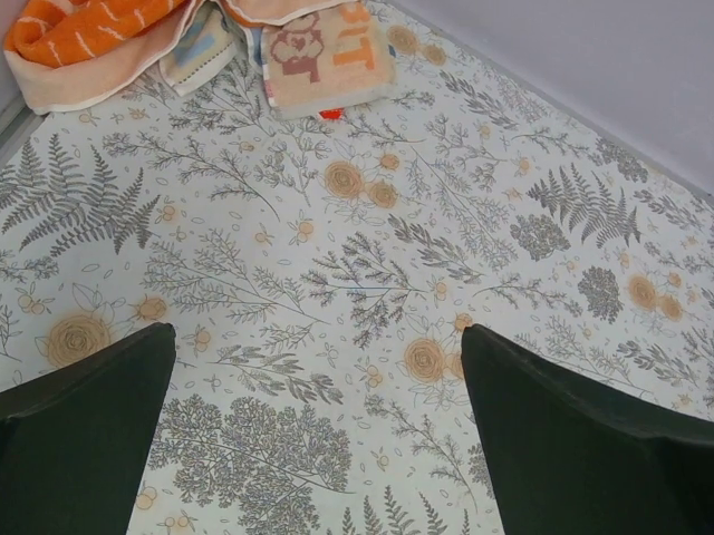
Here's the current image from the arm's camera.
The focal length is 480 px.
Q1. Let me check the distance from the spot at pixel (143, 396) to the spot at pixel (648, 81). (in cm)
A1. Looks like 63.2 cm.

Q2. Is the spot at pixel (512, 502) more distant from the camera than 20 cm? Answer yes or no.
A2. No

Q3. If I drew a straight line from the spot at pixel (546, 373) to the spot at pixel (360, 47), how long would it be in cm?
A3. Estimated: 43.7 cm.

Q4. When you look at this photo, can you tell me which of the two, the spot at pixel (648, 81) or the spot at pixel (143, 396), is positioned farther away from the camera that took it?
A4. The farther one is the spot at pixel (648, 81).

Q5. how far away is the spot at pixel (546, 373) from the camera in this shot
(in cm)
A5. 10.3 cm.

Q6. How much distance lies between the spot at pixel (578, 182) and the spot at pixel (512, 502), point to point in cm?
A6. Approximately 53.1 cm.

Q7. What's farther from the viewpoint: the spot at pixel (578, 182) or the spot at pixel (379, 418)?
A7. I think the spot at pixel (578, 182).

